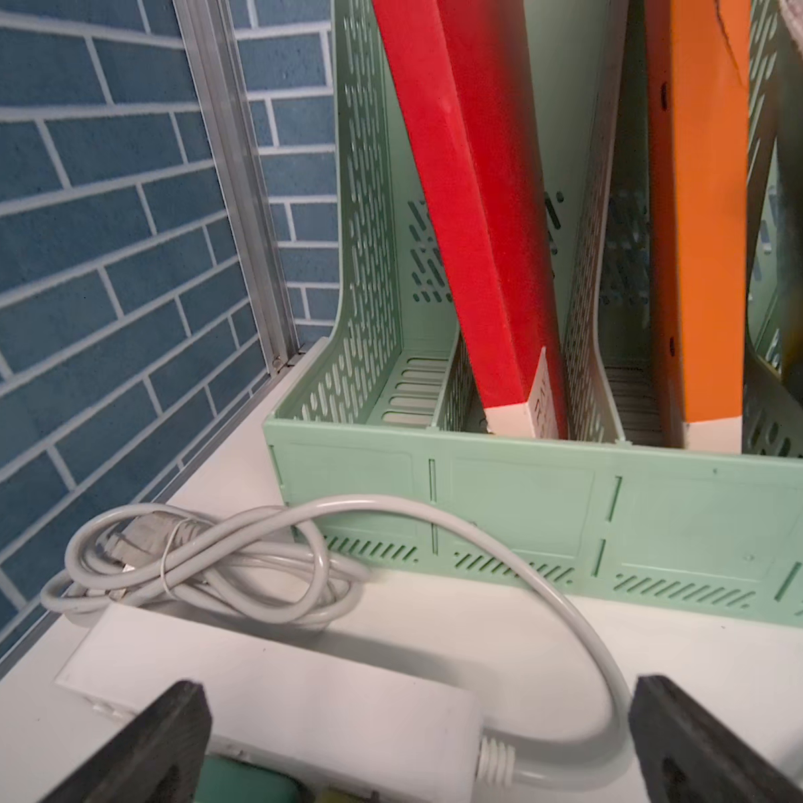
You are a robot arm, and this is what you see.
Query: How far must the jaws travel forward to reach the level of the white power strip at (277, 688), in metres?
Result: 0.03 metres.
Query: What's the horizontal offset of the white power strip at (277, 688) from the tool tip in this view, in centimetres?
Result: Left by 5 centimetres.
